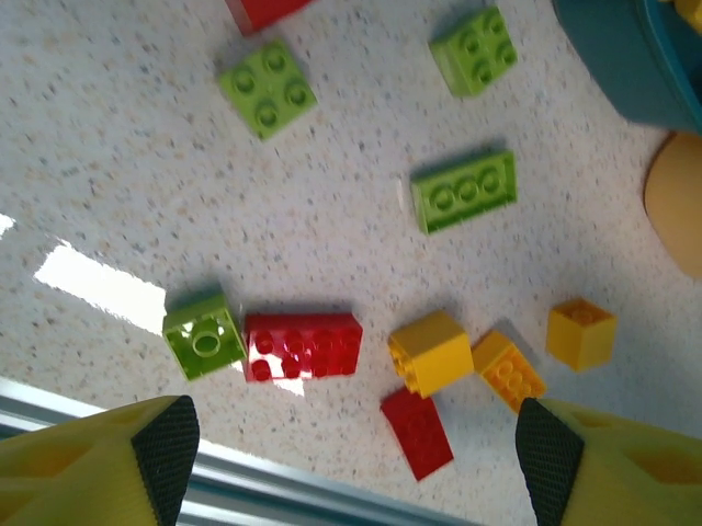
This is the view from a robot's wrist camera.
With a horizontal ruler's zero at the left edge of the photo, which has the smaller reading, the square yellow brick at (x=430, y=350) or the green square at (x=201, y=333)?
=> the green square
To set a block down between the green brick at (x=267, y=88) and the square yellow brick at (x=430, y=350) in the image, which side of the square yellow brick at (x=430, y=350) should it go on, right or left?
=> left
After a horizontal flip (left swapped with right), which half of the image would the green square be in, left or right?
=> right
